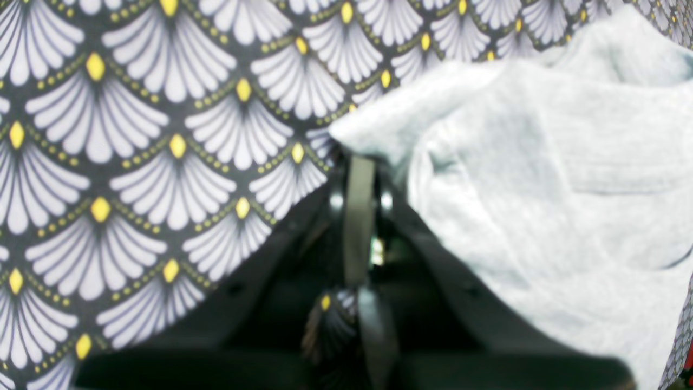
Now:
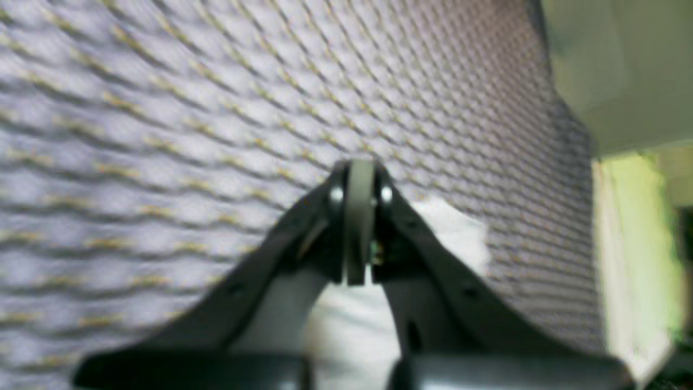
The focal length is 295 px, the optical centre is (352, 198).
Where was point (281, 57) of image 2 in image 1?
out of view
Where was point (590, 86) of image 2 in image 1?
out of view
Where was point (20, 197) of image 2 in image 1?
out of view
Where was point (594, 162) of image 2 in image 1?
out of view
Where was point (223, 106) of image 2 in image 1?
out of view
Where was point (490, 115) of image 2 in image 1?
out of view
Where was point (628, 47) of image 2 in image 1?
out of view
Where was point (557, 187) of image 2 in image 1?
out of view
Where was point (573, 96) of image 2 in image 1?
out of view
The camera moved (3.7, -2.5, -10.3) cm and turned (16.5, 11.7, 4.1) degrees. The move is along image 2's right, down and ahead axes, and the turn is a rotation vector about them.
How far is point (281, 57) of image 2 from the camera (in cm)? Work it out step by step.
In image 1: out of view, so can't triangulate
Estimated depth ≈ 21.9 cm
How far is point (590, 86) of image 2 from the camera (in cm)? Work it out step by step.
In image 1: out of view, so can't triangulate
Estimated depth ≈ 53.7 cm
